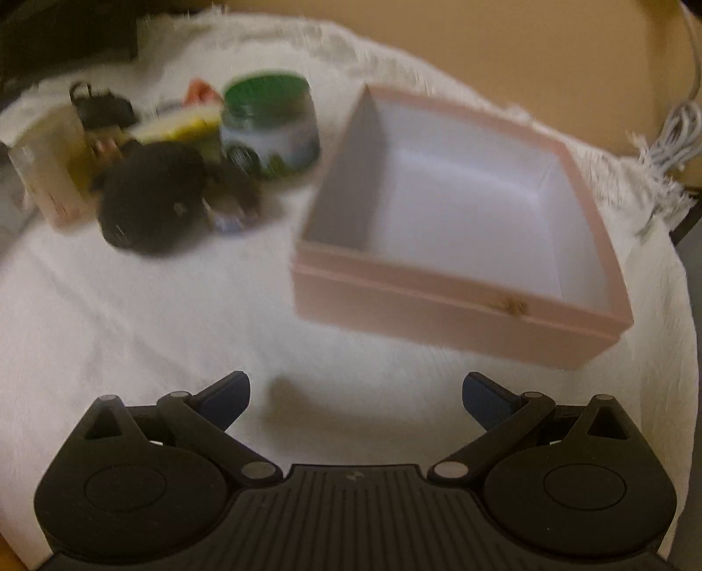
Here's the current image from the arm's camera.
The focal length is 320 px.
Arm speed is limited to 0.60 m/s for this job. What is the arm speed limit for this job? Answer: 0.60 m/s
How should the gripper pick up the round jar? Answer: Grasp it gently around its sides, keeping it upright.
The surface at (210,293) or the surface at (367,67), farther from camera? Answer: surface at (367,67)
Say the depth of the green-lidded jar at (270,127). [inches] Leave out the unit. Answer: 7.6
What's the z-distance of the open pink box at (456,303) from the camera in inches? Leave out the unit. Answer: 6.0
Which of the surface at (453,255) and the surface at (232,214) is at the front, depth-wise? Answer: surface at (232,214)
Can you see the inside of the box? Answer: Yes, the box is open and its pale interior is visible.
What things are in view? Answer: Pink box, green-lidded jar, dark round object, cup-like container, white cloth, cable, gripper, other small items
